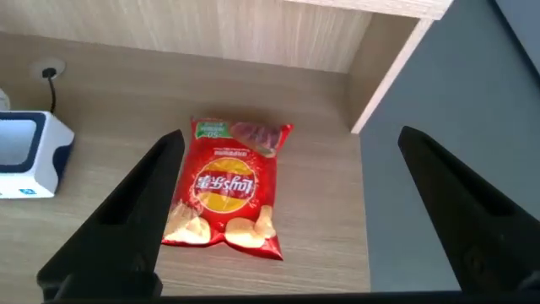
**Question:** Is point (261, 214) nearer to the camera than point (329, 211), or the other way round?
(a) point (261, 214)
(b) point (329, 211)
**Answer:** a

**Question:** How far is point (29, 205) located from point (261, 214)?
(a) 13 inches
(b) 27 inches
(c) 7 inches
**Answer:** a

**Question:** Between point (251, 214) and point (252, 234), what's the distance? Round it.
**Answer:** 1 inch

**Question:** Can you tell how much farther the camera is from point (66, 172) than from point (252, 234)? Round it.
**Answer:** 3 inches

